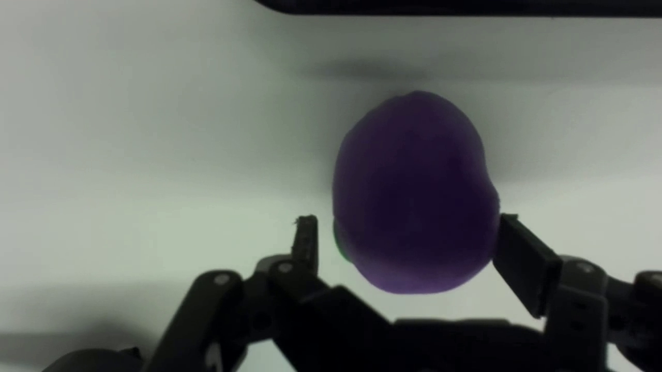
Estimate depth: the purple plush toy. A rough figure will do. Write numbers in words.
Answer: Thirteen centimetres
Width of the purple plush toy please. A rough figure will do. Write numbers in words.
Answer: Six centimetres
